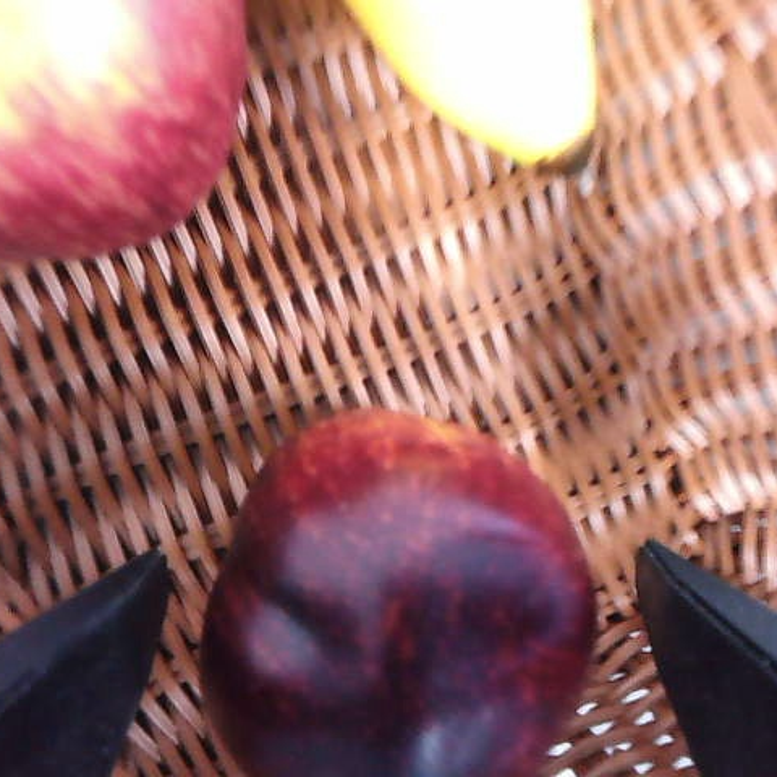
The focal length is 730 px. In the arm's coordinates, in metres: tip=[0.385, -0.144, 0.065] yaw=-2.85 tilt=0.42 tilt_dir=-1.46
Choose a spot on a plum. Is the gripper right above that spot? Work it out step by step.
Plum: pixel (402, 601)
Spot straight below the gripper: (411, 566)
Error right in the image: about -0.004 m
Error up in the image: about 0.001 m
Image right, in the arm's axes = (cos(yaw), sin(yaw)) = (cos(-2.85), sin(-2.85)) = (-0.958, -0.287)
Image up, in the arm's axes = (-sin(yaw), cos(yaw)) = (0.287, -0.958)
Move = error right * image right + error up * image up = -0.004 * (-0.958, -0.287) + 0.001 * (0.287, -0.958) = (0.004, 0.000) m
Goal = tip + move = (0.385, -0.144) + (0.004, 0.000) = (0.389, -0.144) m
Length of the move = sqrt(0.004^2 + 0.000^2) = 0.004 m
Lined up (within 0.02 m)? 0.004 < 0.02, so yes
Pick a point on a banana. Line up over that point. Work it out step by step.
Banana: pixel (499, 67)
Spot straight below the gripper: (411, 566)
Error right in the image: about 0.014 m
Error up in the image: about 0.082 m
Image right, in the arm's axes = (cos(yaw), sin(yaw)) = (cos(-2.85), sin(-2.85)) = (-0.958, -0.287)
Image up, in the arm's axes = (-sin(yaw), cos(yaw)) = (0.287, -0.958)
Move = error right * image right + error up * image up = 0.014 * (-0.958, -0.287) + 0.082 * (0.287, -0.958) = (0.010, -0.083) m
Goal = tip + move = (0.385, -0.144) + (0.010, -0.083) = (0.395, -0.227) m
Length of the move = sqrt(0.010^2 + (-0.083)^2) = 0.084 m
Lined up before moving (within 0.02 m)? 0.084 >= 0.02, so no
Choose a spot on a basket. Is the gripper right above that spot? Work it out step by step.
Basket: pixel (442, 292)
Spot straight below the gripper: (411, 566)
Error right in the image: about 0.009 m
Error up in the image: about 0.052 m
Image right, in the arm's axes = (cos(yaw), sin(yaw)) = (cos(-2.85), sin(-2.85)) = (-0.958, -0.287)
Image up, in the arm's axes = (-sin(yaw), cos(yaw)) = (0.287, -0.958)
Move = error right * image right + error up * image up = 0.009 * (-0.958, -0.287) + 0.052 * (0.287, -0.958) = (0.006, -0.052) m
Goal = tip + move = (0.385, -0.144) + (0.006, -0.052) = (0.391, -0.196) m
Length of the move = sqrt(0.006^2 + (-0.052)^2) = 0.052 m
Lined up (within 0.02 m)? 0.052 >= 0.02, so no
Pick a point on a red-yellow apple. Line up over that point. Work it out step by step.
Red-yellow apple: pixel (39, 114)
Spot straight below the gripper: (411, 566)
Error right in the image: about -0.047 m
Error up in the image: about 0.059 m
Image right, in the arm's axes = (cos(yaw), sin(yaw)) = (cos(-2.85), sin(-2.85)) = (-0.958, -0.287)
Image up, in the arm's axes = (-sin(yaw), cos(yaw)) = (0.287, -0.958)
Move = error right * image right + error up * image up = -0.047 * (-0.958, -0.287) + 0.059 * (0.287, -0.958) = (0.062, -0.043) m
Goal = tip + move = (0.385, -0.144) + (0.062, -0.043) = (0.447, -0.187) m
Length of the move = sqrt(0.062^2 + (-0.043)^2) = 0.075 m
Lined up before moving (within 0.02 m)? 0.075 >= 0.02, so no
